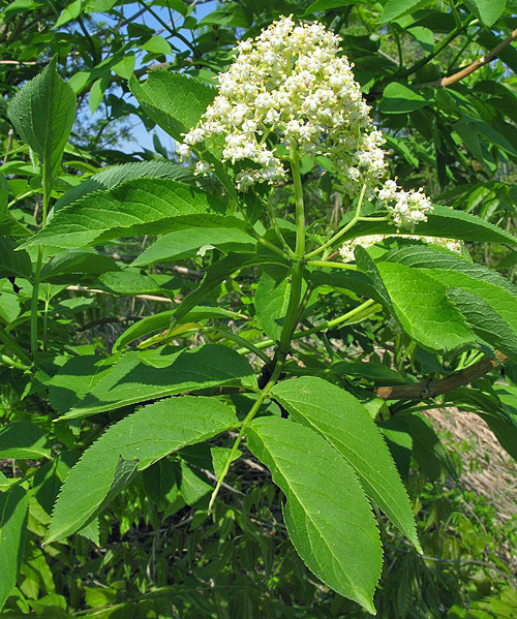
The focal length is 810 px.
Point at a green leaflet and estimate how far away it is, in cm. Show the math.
Pixel: (131, 214)
Opposite edges: (28, 243), (218, 199)
Size in pixels = √((218 - 28)² + (243 - 199)²) = 195 px
Actual size ≈ 8.5 cm
Distance from the camera = focal length · actual size / size in pixels = 810 · 8.5 / 195 = 35.3 cm
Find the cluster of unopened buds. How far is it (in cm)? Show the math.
Pixel: (298, 118)
Opposite edges: (225, 72), (430, 205)
Size in pixels = √((430 - 225)² + (205 - 72)²) = 244 px
Actual size ≈ 11.5 cm
Distance from the camera = focal length · actual size / size in pixels = 810 · 11.5 / 244 = 38.2 cm
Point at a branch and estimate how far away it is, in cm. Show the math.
Pixel: (443, 382)
Opposite edges: (383, 399), (507, 359)
Size in pixels = √((507 - 383)² + (399 - 359)²) = 130 px
Actual size ≈ 7.0 cm
Distance from the camera = focal length · actual size / size in pixels = 810 · 7.0 / 130 = 43.6 cm
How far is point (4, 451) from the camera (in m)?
0.421
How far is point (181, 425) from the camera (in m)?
0.350
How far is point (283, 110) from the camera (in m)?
0.381
